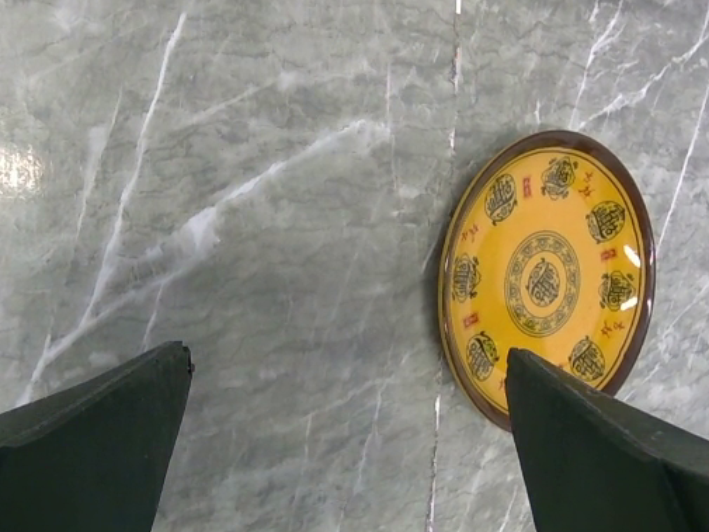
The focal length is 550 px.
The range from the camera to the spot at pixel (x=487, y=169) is 0.25 m.
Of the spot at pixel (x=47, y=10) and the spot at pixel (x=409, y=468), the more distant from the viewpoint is the spot at pixel (x=409, y=468).
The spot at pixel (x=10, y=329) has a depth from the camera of 0.17 m.
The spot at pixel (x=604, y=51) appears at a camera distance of 0.30 m.
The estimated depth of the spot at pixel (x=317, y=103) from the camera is 0.22 m.
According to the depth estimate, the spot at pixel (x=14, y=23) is 0.17 m from the camera.
